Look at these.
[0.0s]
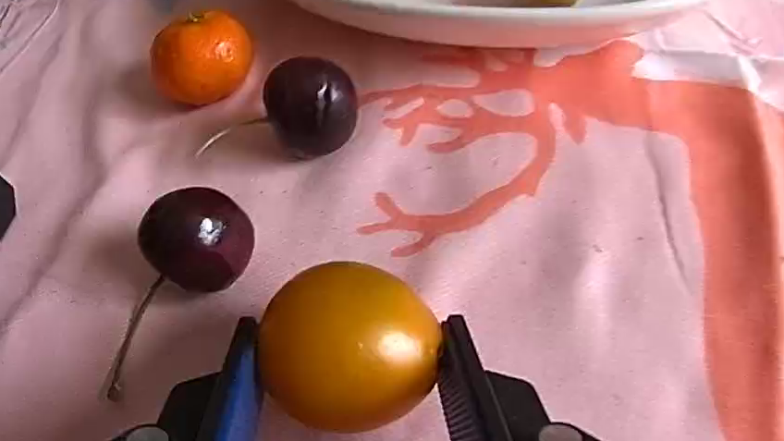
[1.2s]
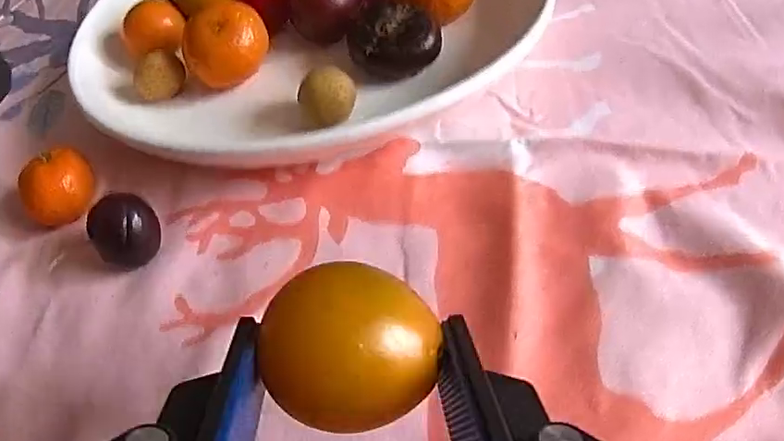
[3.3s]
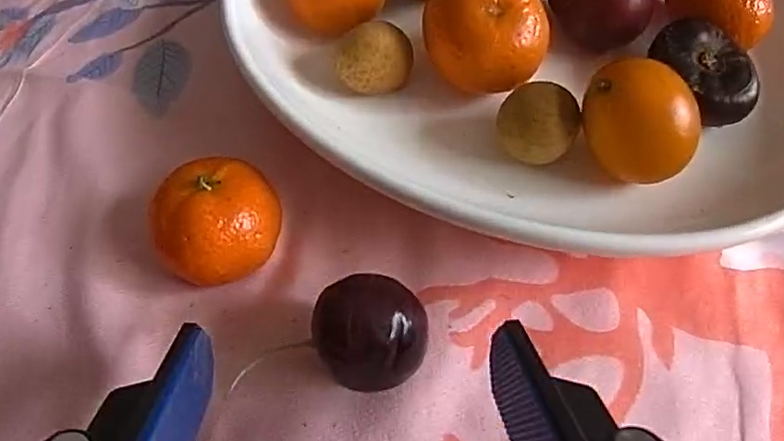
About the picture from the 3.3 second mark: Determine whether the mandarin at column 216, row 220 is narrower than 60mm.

yes

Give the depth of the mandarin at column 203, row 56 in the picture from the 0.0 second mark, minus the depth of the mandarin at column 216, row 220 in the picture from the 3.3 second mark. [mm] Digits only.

40

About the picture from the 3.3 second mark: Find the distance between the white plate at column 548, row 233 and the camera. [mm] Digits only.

122

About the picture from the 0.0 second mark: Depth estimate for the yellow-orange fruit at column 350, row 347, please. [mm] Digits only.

103

